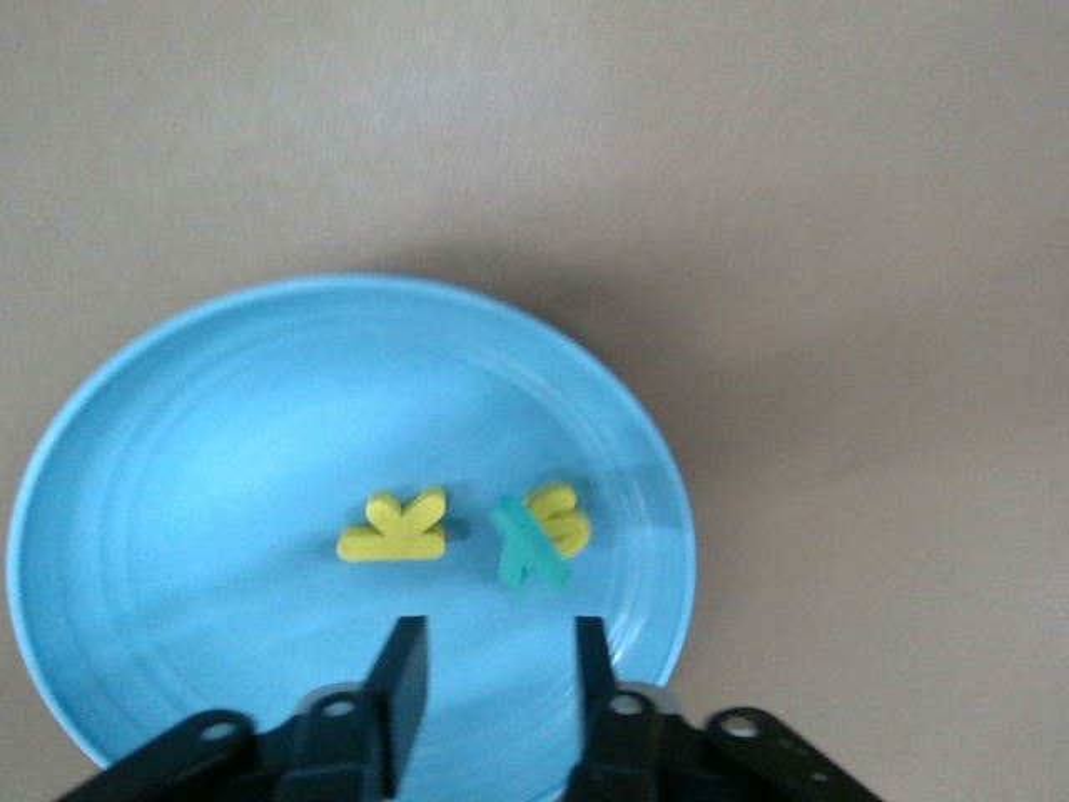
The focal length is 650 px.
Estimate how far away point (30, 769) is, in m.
0.218
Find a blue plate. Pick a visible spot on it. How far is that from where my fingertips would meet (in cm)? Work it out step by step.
Where the fingertips would meet: pixel (498, 653), depth ≈ 16.4 cm
Blue plate: pixel (179, 585), depth ≈ 19.7 cm
Forward = object depth - fingertip depth = 19.7 - 16.4 = 3.3 cm
Right of the fingertips ≈ -10.0 cm
Down from the fingertips ≈ -0.8 cm
Distance = √(forward² + right² + down²) = √(3.3² + (-10.0)² + (-0.8)²) = 10.6 cm
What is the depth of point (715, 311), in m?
0.204
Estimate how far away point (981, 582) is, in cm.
25.0
